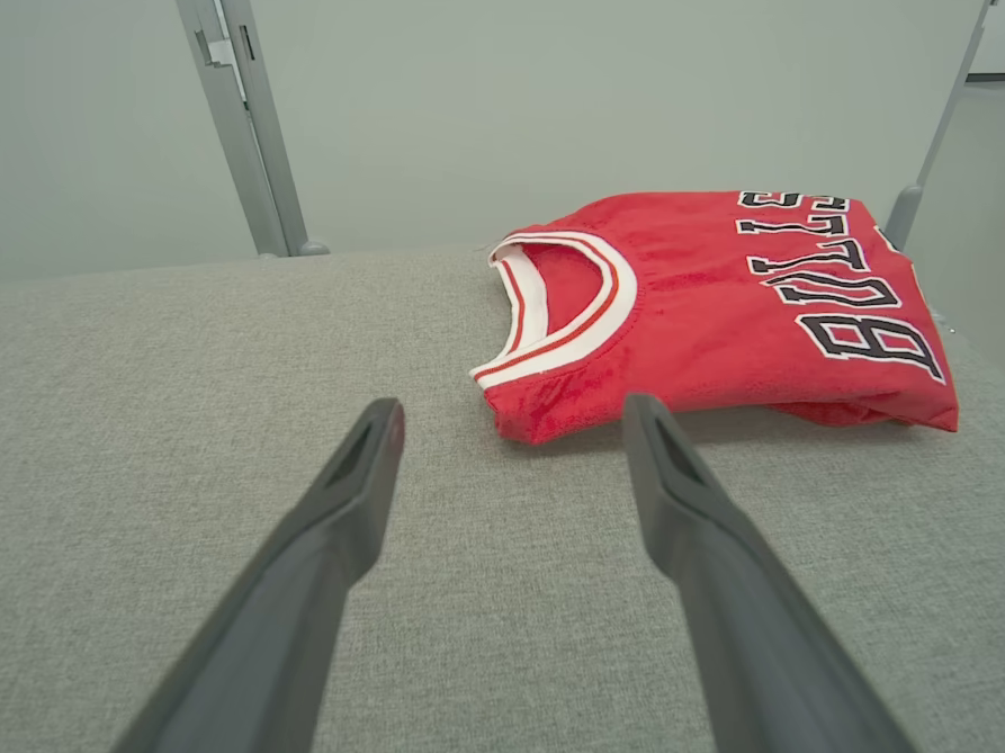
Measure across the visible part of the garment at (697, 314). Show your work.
Actual span: about 19.9 cm
Opposite edges: (512, 320), (927, 308)
Span in pixels = sqrt((927 - 512)^2 + (320 - 308)^2) = 415 px
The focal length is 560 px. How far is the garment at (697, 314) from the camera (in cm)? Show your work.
Depth = focal length * actual span / span in pixels = 560 * 19.9 / 415 = 26.9 cm
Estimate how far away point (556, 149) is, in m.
0.712
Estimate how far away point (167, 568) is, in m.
0.208
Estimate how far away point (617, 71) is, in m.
0.668
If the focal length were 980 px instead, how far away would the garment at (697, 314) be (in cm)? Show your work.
Depth = focal length * actual span / span in pixels = 980 * 19.9 / 415 = 47.0 cm
